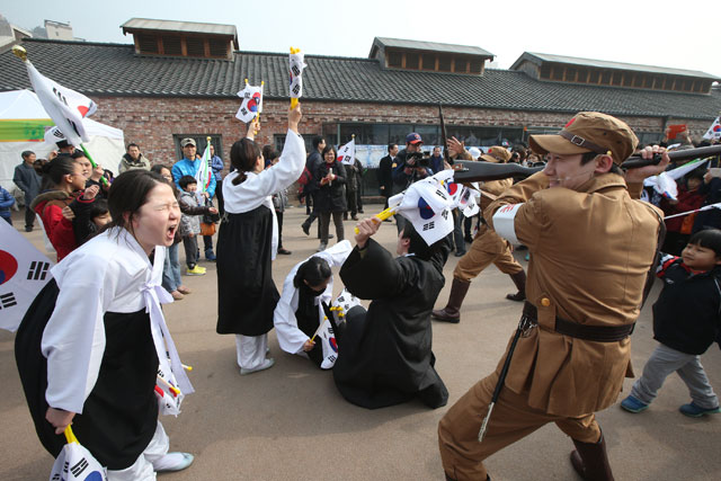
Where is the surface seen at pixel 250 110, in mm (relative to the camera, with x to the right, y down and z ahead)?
(-1238, -1460, 4020)

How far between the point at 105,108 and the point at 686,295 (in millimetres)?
14313

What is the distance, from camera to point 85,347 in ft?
4.52

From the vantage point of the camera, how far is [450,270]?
228 inches

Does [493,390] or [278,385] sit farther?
[278,385]

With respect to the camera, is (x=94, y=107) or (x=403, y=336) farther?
(x=94, y=107)

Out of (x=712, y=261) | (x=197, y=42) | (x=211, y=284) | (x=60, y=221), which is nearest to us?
(x=712, y=261)

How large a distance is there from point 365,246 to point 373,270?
15cm

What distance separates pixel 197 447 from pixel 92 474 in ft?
3.05

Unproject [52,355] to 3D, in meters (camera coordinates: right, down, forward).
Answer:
(-1.17, 0.44, 1.35)

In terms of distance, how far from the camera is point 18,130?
980cm

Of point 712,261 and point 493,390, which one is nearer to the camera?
point 493,390

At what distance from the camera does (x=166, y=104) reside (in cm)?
1177

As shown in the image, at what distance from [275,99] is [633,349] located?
486 inches

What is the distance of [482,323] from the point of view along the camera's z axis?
405 cm

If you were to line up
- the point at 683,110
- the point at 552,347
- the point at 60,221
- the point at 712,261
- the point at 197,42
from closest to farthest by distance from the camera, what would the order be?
the point at 552,347 < the point at 712,261 < the point at 60,221 < the point at 197,42 < the point at 683,110

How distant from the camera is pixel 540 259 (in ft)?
5.05

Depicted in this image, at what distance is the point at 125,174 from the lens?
1631 mm

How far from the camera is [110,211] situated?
1642 millimetres

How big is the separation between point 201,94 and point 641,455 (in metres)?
13.5

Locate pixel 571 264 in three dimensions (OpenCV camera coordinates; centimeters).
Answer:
(83, 9, 140)

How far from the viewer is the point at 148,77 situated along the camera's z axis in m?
12.8

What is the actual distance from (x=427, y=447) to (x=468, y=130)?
13.5 meters
